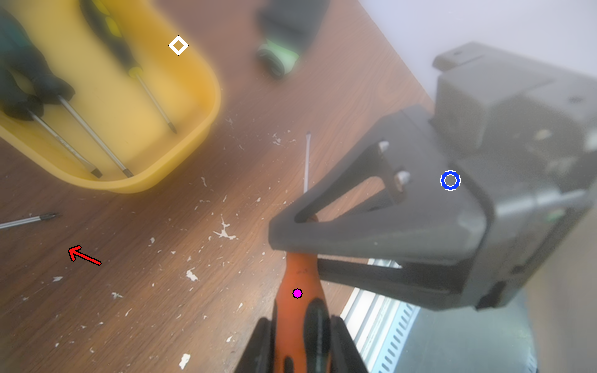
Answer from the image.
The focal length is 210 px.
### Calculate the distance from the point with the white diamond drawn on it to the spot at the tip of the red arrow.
22.0 cm.

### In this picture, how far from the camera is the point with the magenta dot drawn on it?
8.2 cm.

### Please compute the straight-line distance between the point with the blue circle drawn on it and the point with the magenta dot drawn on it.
6.4 cm.

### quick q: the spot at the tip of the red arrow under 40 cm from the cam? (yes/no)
Yes.

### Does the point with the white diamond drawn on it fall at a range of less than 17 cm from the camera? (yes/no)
No.

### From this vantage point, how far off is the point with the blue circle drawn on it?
6.5 cm.

